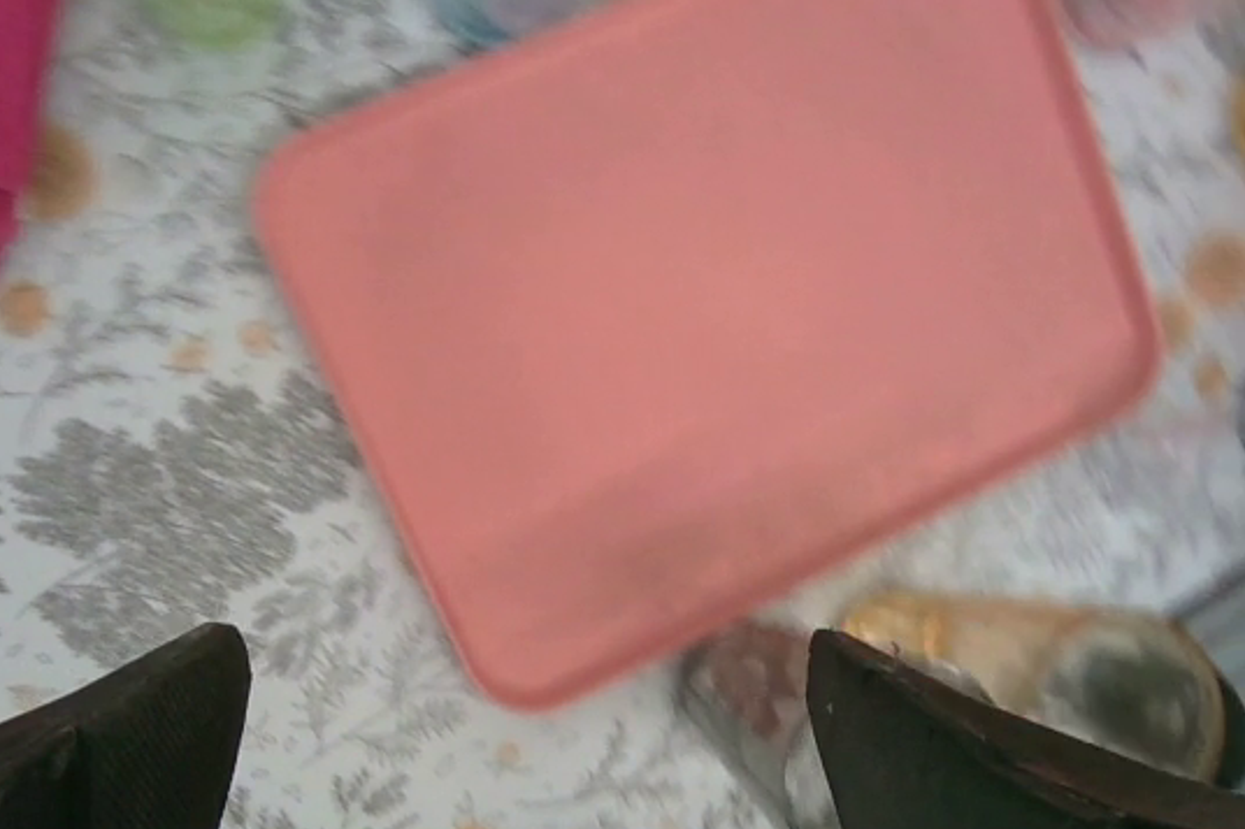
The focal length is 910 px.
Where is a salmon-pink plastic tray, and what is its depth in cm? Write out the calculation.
Position in the image: (697, 286)
Edges: (363, 448), (1088, 122)
Span in pixels = √((1088 − 363)² + (448 − 122)²) = 795 px
Real span ≈ 38.0 cm
Distance = focal length × real span / span in pixels = 910 × 38.0 / 795 = 43.5 cm
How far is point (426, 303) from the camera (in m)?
0.393
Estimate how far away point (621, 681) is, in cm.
42.7
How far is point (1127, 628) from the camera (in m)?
0.315
